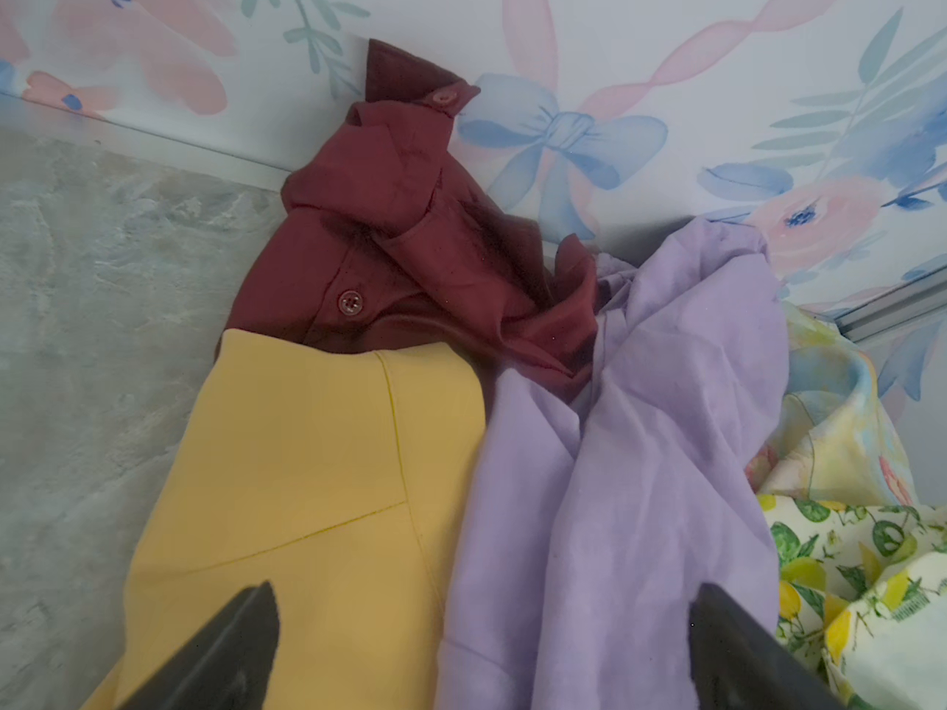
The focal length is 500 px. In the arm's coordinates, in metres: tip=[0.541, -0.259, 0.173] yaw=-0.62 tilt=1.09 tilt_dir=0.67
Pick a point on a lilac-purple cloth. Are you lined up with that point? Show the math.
Lilac-purple cloth: pixel (613, 513)
Going straight down, the gripper lands at: (335, 632)
Gap right in the image ≈ 0.093 m
Gap up in the image ≈ 0.037 m
Image right, in the arm's axes = (cos(yaw), sin(yaw)) = (cos(-0.62), sin(-0.62)) = (0.814, -0.581)
Image up, in the arm's axes = (-sin(yaw), cos(yaw)) = (0.581, 0.814)
Move = gap right × image right + gap up × image up = 0.093 × (0.814, -0.581) + 0.037 × (0.581, 0.814) = (0.097, -0.024) m
Target = tip + move = (0.541, -0.259) + (0.097, -0.024) = (0.638, -0.283) m
Length of the move = √(0.097² + (-0.024)²) = 0.100 m
Lined up (within 0.02 m)? 0.100 ≥ 0.02, so no
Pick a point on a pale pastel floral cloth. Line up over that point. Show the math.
Pale pastel floral cloth: pixel (834, 455)
Going straight down, the gripper lands at: (335, 632)
Gap right in the image ≈ 0.278 m
Gap up in the image ≈ 0.086 m
Image right, in the arm's axes = (cos(yaw), sin(yaw)) = (cos(-0.62), sin(-0.62)) = (0.814, -0.581)
Image up, in the arm's axes = (-sin(yaw), cos(yaw)) = (0.581, 0.814)
Move = gap right × image right + gap up × image up = 0.278 × (0.814, -0.581) + 0.086 × (0.581, 0.814) = (0.276, -0.092) m
Target = tip + move = (0.541, -0.259) + (0.276, -0.092) = (0.817, -0.351) m
Length of the move = √(0.276² + (-0.092)²) = 0.291 m
Lined up already (within 0.02 m)? 0.291 ≥ 0.02, so no
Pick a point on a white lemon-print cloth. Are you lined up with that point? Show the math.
White lemon-print cloth: pixel (884, 587)
Going straight down, the gripper lands at: (335, 632)
Gap right in the image ≈ 0.245 m
Gap up in the image ≈ 0.016 m
Image right, in the arm's axes = (cos(yaw), sin(yaw)) = (cos(-0.62), sin(-0.62)) = (0.814, -0.581)
Image up, in the arm's axes = (-sin(yaw), cos(yaw)) = (0.581, 0.814)
Move = gap right × image right + gap up × image up = 0.245 × (0.814, -0.581) + 0.016 × (0.581, 0.814) = (0.209, -0.129) m
Target = tip + move = (0.541, -0.259) + (0.209, -0.129) = (0.750, -0.388) m
Length of the move = √(0.209² + (-0.129)²) = 0.246 m
Lined up (within 0.02 m)? 0.246 ≥ 0.02, so no
